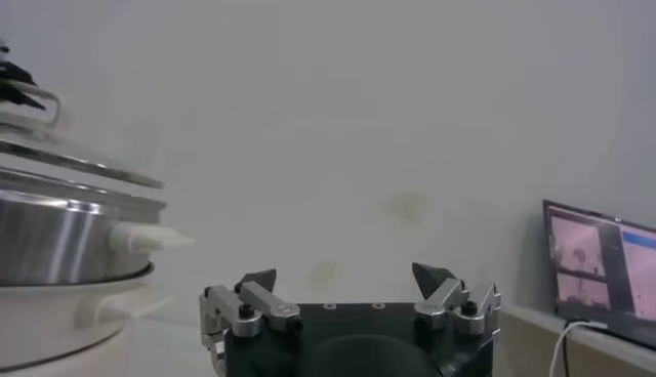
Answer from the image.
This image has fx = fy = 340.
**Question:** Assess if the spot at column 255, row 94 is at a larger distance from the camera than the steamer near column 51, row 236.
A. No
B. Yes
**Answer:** B

